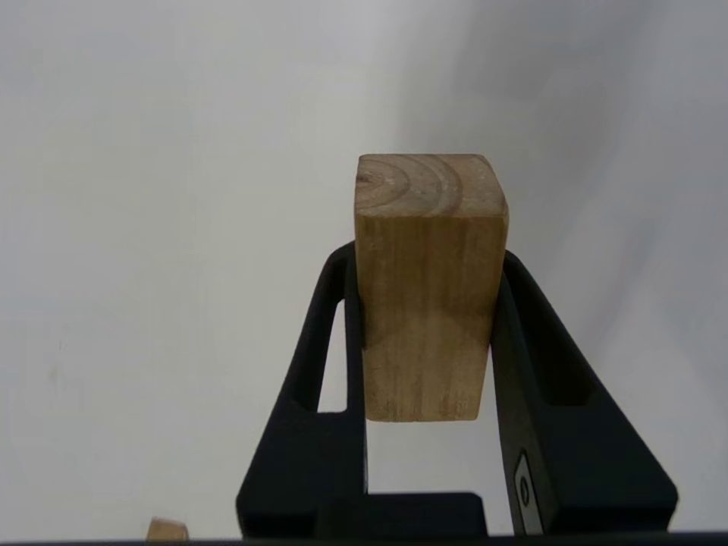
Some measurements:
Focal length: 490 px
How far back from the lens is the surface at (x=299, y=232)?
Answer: 22.2 cm
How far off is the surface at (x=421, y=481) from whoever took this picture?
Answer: 28.3 cm
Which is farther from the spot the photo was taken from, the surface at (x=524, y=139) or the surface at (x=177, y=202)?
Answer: The surface at (x=177, y=202)
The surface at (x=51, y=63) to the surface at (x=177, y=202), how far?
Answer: 7.2 cm
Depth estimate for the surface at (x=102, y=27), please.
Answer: 19.7 cm
